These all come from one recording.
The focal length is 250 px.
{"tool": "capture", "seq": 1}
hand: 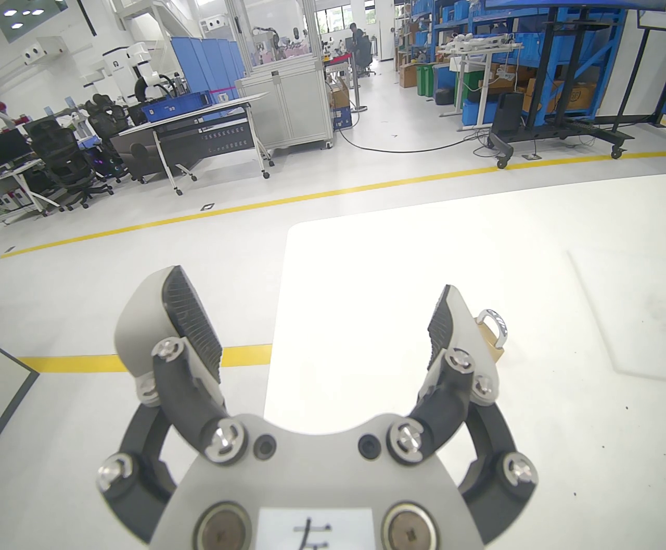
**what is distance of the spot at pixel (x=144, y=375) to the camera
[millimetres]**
about 82 mm

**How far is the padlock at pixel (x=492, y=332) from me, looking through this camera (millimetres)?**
about 272 mm

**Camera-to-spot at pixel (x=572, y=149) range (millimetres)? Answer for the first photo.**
about 1959 mm

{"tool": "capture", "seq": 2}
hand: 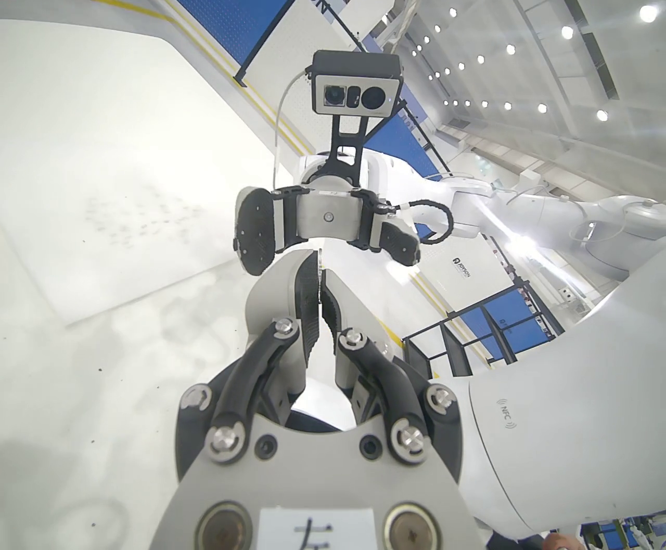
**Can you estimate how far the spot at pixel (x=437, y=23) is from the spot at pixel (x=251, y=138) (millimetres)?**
about 6625 mm

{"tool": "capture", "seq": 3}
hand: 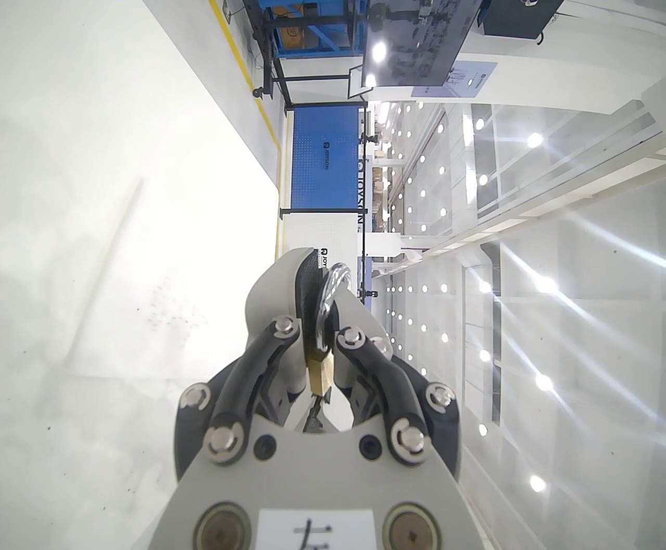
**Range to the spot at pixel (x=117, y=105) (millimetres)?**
about 215 mm

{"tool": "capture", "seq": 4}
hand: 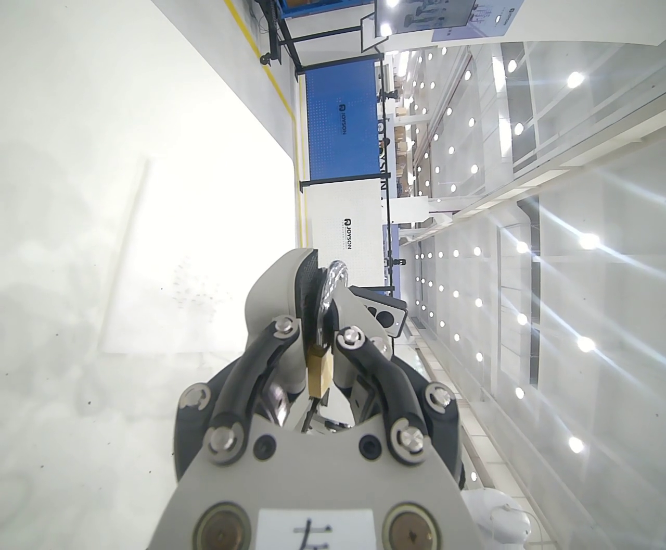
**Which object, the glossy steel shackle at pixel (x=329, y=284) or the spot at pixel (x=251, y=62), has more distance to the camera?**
the spot at pixel (x=251, y=62)

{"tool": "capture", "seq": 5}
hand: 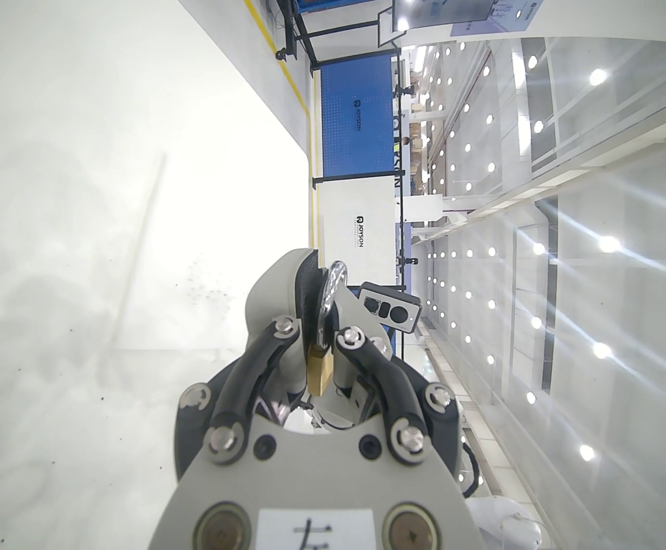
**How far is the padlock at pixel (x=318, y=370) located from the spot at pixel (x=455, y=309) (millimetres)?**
about 7323 mm

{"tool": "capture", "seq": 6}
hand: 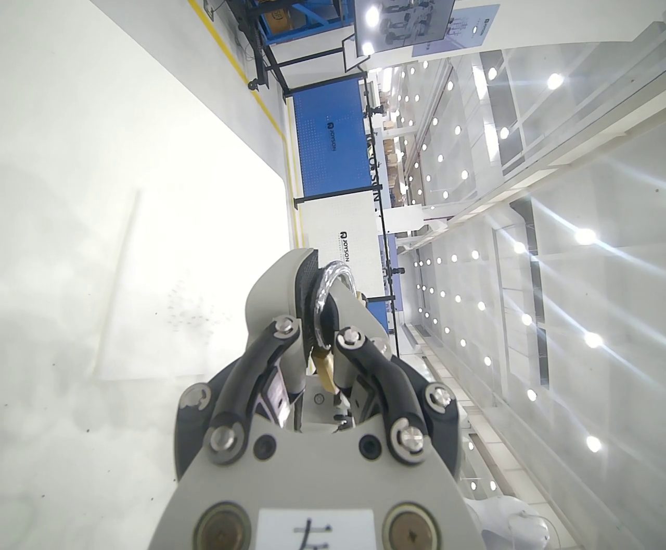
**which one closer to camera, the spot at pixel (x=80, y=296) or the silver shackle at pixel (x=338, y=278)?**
the silver shackle at pixel (x=338, y=278)

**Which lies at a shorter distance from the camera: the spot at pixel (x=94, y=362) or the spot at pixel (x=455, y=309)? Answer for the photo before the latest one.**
the spot at pixel (x=94, y=362)

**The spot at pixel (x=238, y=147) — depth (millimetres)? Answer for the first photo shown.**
about 2665 mm

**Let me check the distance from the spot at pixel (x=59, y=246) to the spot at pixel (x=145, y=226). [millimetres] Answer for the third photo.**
about 91 mm

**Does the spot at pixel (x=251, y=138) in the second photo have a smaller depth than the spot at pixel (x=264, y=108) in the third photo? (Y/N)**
Y

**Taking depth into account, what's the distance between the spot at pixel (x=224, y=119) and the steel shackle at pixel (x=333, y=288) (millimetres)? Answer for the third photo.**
about 433 mm

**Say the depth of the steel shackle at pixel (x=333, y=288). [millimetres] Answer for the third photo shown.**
about 120 mm

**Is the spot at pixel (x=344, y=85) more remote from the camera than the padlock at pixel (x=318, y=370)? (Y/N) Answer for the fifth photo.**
Y

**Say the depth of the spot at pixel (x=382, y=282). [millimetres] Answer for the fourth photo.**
about 3241 mm

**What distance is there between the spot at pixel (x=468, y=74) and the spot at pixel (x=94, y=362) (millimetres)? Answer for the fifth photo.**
about 6692 mm

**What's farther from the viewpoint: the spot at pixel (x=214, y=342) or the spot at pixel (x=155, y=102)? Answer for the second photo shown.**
the spot at pixel (x=155, y=102)

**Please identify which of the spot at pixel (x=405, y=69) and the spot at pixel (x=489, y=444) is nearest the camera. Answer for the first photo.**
the spot at pixel (x=489, y=444)

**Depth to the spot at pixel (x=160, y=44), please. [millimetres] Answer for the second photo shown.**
about 494 mm

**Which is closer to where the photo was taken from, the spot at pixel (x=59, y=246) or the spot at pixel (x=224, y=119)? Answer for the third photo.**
the spot at pixel (x=59, y=246)

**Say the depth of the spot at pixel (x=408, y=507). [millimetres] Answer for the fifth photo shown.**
about 50 mm

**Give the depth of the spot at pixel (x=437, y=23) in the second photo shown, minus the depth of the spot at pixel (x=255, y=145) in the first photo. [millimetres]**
2054 mm

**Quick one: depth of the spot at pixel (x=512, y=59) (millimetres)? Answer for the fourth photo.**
about 3687 mm

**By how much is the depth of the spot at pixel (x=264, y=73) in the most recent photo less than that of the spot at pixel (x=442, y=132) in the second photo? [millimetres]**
3652 mm

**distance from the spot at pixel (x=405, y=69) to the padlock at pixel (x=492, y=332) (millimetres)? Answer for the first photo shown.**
about 6021 mm

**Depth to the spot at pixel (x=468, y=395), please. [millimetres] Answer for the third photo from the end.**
about 5571 mm

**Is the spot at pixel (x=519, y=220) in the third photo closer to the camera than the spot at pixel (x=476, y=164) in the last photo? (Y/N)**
Y

